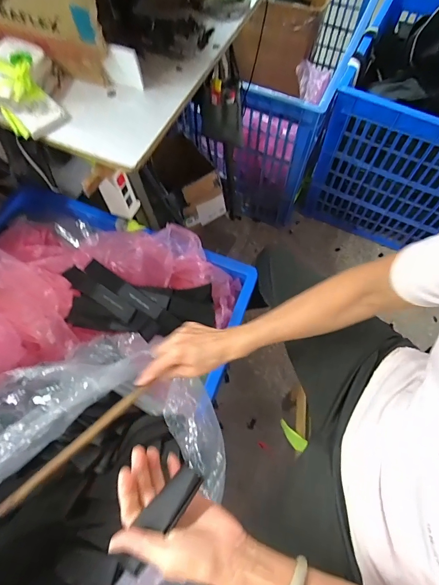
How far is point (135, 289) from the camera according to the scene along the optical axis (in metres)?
0.683

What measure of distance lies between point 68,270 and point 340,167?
889 mm

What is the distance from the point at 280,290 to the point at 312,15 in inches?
41.96

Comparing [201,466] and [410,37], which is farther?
[410,37]

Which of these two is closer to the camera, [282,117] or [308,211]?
[282,117]

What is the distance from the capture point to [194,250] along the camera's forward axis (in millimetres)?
716

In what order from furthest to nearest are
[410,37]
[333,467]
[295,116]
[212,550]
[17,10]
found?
[410,37] > [295,116] > [17,10] > [333,467] > [212,550]

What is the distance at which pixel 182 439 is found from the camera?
48.4cm

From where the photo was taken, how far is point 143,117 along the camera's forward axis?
57.2cm

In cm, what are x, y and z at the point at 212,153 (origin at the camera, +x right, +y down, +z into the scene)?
(-2.1, -47.5, 113.8)

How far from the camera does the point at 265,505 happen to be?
84.9cm

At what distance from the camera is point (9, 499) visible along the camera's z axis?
428 millimetres

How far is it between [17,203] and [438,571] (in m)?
0.979

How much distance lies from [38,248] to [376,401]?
716mm

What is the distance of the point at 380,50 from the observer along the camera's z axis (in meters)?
1.008

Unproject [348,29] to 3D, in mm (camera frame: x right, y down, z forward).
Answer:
(536, -1084, 1384)

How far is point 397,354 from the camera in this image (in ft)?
1.507

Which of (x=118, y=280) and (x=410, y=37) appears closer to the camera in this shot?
(x=118, y=280)

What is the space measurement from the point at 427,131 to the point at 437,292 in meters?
0.760

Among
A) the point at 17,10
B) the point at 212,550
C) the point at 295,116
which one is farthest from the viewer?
the point at 295,116

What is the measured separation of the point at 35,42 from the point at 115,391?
56.4cm

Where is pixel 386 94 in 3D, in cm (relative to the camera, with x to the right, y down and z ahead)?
(45.9, -53.7, 89.9)

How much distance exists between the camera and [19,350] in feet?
2.119
